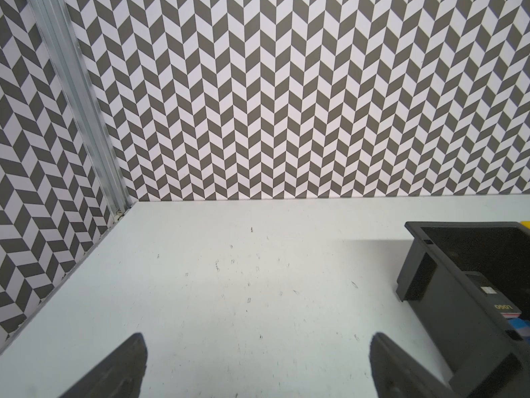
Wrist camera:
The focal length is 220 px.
Operator: Which gripper-frame move puts the fingers right at the black bin at (495, 365) (centimeters)? A rough figure will do.
Robot: It needs 17 cm right, 7 cm down and 3 cm forward.
